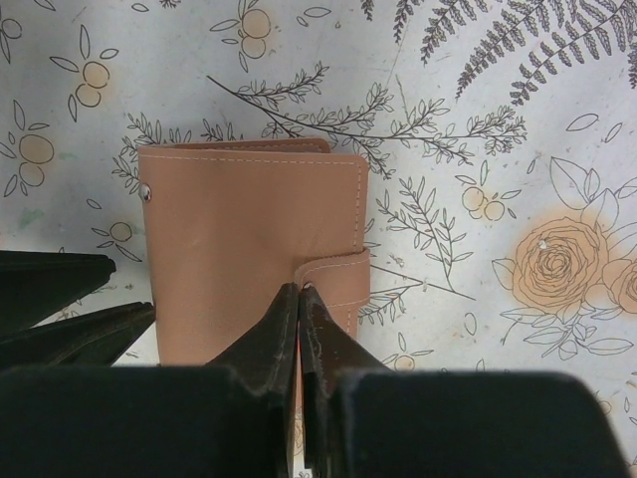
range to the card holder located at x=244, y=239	154 mm.
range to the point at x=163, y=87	155 mm.
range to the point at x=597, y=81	165 mm.
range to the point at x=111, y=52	151 mm.
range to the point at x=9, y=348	104 mm.
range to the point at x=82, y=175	161 mm.
